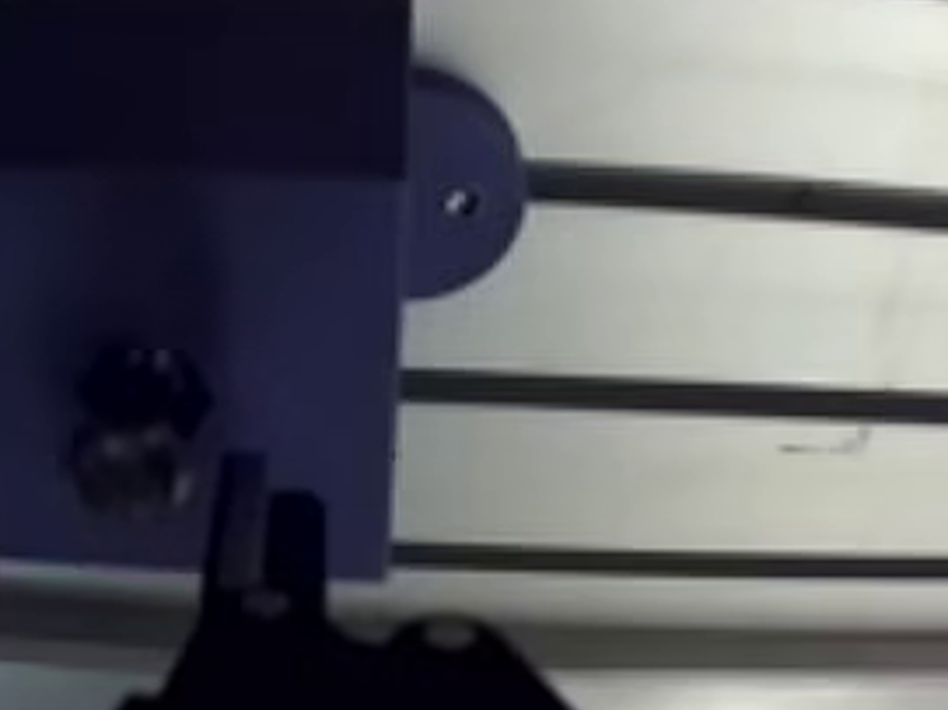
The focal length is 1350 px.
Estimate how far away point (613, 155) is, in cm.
24.6
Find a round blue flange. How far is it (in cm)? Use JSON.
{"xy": [463, 215], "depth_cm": 24.4}
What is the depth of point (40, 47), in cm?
20.9
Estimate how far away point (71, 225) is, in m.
0.181
